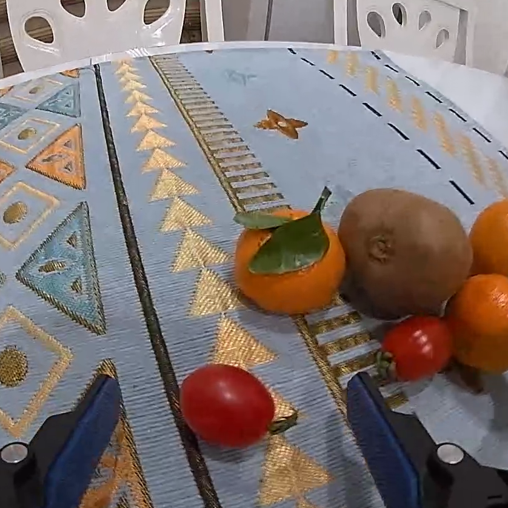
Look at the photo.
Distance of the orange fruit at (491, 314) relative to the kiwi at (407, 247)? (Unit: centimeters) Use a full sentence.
The actual distance between the kiwi at (407, 247) and the orange fruit at (491, 314) is close to 4.5cm.
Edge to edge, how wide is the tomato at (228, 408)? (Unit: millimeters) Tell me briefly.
Width-wise, the tomato at (228, 408) comes in at 31mm.
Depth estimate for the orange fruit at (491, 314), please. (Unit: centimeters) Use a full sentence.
The z-distance from the camera to the orange fruit at (491, 314) is 12.0cm.
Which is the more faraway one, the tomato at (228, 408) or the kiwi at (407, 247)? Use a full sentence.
Between the tomato at (228, 408) and the kiwi at (407, 247), the one lying at greater depth is the kiwi.
